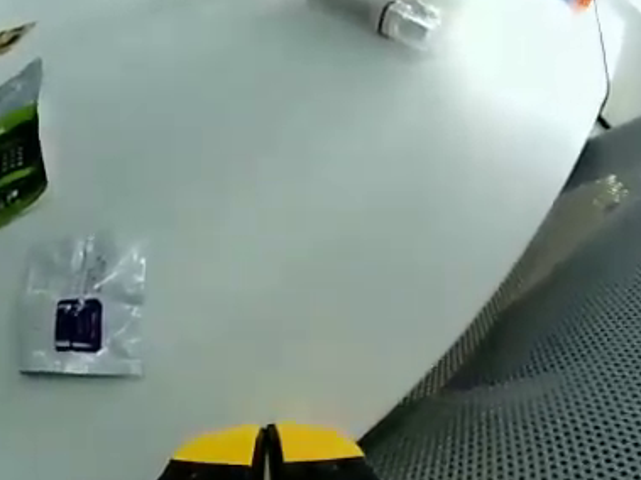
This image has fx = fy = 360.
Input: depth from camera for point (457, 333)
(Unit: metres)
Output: around 0.144 m
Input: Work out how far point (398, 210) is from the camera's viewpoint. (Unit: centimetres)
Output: around 16.9 cm
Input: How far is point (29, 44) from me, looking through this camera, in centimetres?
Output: around 21.7 cm
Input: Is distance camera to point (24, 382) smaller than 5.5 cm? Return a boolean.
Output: false
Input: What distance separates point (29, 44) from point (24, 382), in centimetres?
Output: around 31.2 cm
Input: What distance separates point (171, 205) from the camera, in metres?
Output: around 0.152 m
